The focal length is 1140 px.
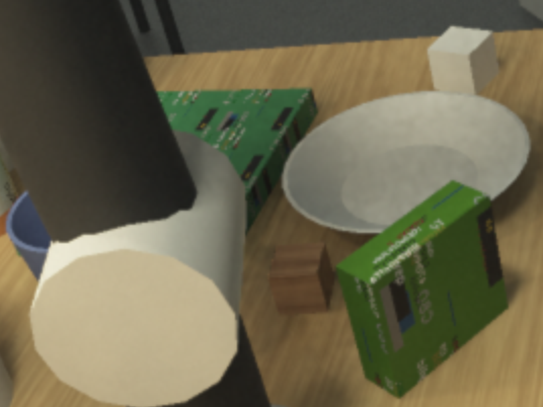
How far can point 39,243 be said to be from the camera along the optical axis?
2.156 ft

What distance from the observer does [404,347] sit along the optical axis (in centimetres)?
58.2

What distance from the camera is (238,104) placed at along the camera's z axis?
84.2 cm

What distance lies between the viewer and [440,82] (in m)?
0.828

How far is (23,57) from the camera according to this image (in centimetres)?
37.5

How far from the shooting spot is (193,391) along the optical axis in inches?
17.41

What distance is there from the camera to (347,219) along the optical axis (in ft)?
2.351

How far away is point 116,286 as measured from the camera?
413mm

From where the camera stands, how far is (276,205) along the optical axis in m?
0.763
